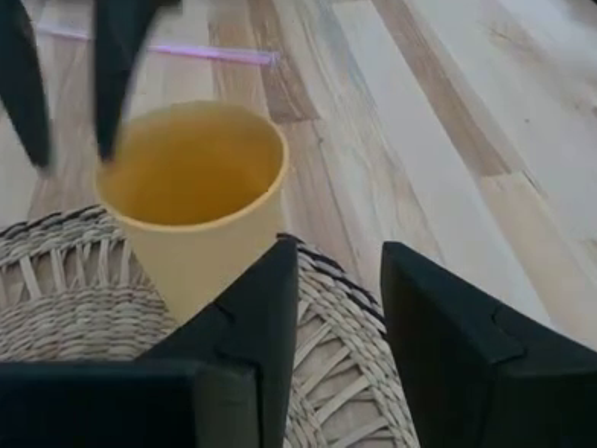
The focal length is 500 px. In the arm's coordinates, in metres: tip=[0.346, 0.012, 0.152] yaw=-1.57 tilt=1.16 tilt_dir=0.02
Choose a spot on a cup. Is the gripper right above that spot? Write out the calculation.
Cup: pixel (192, 197)
Where the gripper would land: below the picture
Gap right in the picture ≈ -0.067 m
Gap up in the picture ≈ 0.105 m
Picture right, in the arm's axes = (cos(yaw), sin(yaw)) = (cos(-1.57), sin(-1.57)) = (0.001, -1.000)
Picture up, in the arm's axes = (-sin(yaw), cos(yaw)) = (1.000, 0.001)
Move = gap right × picture right + gap up × picture up = -0.067 × (0.001, -1.000) + 0.105 × (1.000, 0.001) = (0.105, 0.067) m
Goal = tip + move = (0.346, 0.012) + (0.105, 0.067) = (0.451, 0.079) m
Distance to move = √(0.105² + 0.067²) = 0.125 m
Lined up (within 0.02 m)? 0.125 ≥ 0.02, so no
